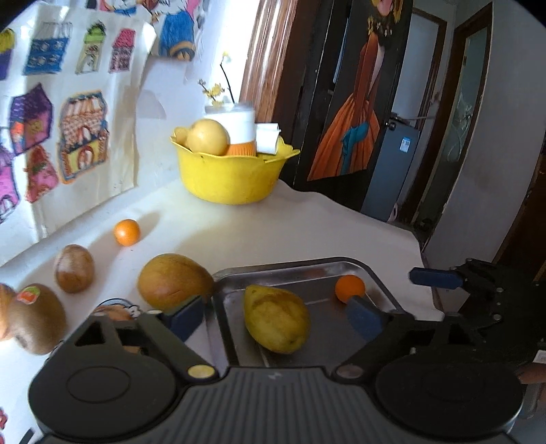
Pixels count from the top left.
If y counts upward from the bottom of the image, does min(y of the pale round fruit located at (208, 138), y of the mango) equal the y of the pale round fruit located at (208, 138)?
No.
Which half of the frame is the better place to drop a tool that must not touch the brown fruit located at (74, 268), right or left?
Right.
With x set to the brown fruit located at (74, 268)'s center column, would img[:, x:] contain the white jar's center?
Yes.
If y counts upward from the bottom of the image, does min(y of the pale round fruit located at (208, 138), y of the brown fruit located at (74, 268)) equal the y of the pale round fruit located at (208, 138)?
No.
